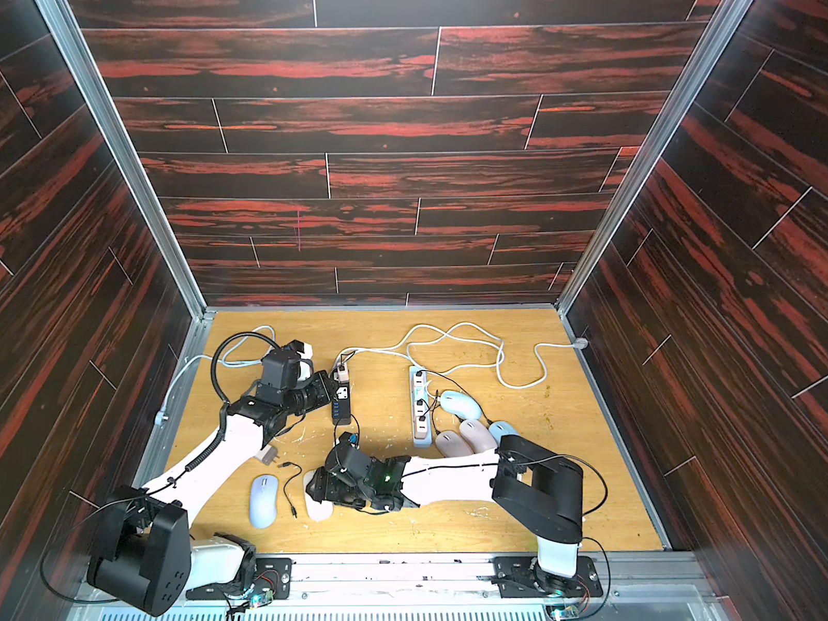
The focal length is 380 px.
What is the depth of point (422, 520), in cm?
82.4
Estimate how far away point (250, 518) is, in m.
0.822
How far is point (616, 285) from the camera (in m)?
1.010
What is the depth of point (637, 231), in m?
0.923
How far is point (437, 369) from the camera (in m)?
1.079
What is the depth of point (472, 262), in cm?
110.8
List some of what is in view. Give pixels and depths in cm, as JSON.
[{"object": "white mouse", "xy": [264, 488], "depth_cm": 83.8}]
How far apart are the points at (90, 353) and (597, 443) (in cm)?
117.1
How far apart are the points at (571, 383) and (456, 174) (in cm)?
63.7
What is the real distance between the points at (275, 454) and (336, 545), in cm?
25.1
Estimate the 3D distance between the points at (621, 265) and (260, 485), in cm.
104.8
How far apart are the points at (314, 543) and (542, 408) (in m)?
0.657
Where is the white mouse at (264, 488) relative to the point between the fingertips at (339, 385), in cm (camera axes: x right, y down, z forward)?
-16.5, 22.5, -1.1
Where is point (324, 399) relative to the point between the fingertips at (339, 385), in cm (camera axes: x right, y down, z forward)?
-2.2, 1.6, -10.5
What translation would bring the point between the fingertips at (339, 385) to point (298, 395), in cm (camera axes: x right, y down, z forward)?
-6.7, 0.3, -13.6
